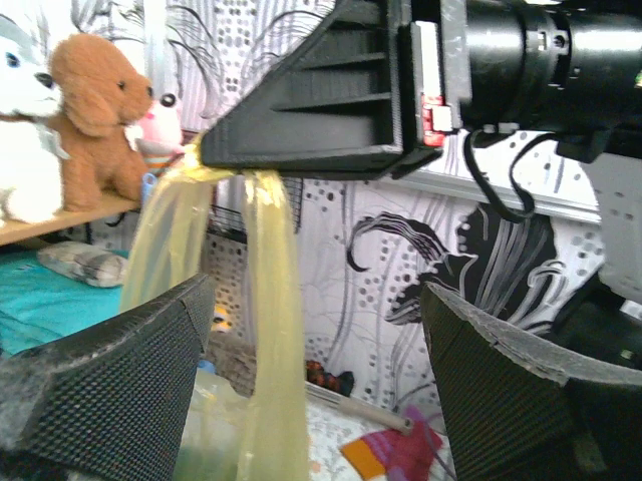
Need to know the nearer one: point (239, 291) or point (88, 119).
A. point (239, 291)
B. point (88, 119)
B
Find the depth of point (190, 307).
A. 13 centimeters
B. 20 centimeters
A
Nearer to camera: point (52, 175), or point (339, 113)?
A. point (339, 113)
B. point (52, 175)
A
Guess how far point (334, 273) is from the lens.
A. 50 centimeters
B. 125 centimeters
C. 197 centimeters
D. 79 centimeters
D
